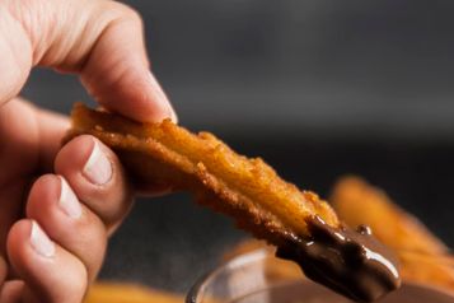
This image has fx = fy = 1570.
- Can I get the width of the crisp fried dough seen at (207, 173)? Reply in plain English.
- The true width of the crisp fried dough seen at (207, 173) is 0.016m.
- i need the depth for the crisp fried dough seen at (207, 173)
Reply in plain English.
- The crisp fried dough seen at (207, 173) is at a depth of 0.398m.
